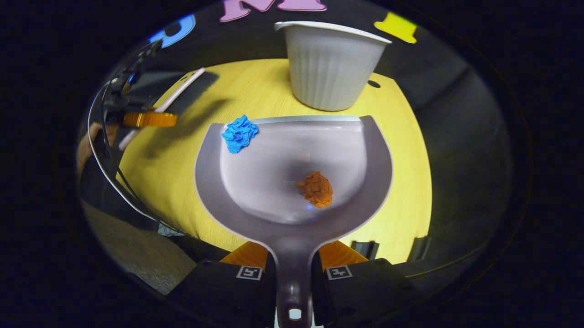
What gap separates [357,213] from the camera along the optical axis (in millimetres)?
119

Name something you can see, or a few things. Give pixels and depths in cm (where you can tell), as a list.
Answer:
- dustpan (292, 182): 16.3 cm
- bin (331, 64)

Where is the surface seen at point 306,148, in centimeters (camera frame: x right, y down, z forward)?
(1.7, -2.6, 17.2)

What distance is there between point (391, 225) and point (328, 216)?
131mm

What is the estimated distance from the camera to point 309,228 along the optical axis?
0.426ft

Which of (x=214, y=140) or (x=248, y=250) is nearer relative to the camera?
(x=248, y=250)

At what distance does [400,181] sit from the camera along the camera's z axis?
0.20 m

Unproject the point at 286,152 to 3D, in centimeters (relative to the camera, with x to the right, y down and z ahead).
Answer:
(-0.8, -2.0, 17.4)

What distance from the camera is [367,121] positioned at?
15.6cm

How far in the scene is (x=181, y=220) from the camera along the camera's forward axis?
0.20 meters

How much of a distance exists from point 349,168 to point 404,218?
0.507 ft

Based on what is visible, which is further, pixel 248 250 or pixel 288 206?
pixel 288 206

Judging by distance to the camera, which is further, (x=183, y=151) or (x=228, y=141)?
(x=183, y=151)

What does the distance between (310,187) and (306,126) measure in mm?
85

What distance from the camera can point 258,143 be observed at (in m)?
0.18

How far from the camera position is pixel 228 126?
0.17 metres

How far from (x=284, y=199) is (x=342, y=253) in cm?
9.0

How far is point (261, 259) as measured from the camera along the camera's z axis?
0.08 metres
